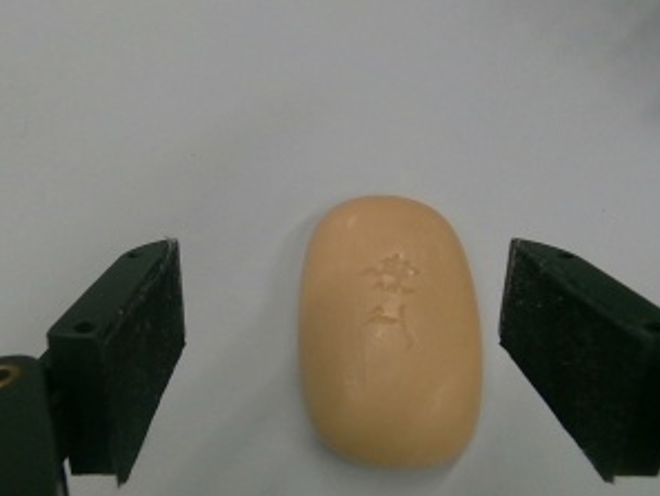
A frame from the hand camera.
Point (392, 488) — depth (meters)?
0.148 meters
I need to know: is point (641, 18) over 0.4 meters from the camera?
no
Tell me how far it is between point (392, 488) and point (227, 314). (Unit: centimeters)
7.8 centimeters
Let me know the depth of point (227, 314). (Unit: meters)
0.172 meters
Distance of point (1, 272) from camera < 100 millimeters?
no
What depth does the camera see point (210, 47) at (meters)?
0.241 meters
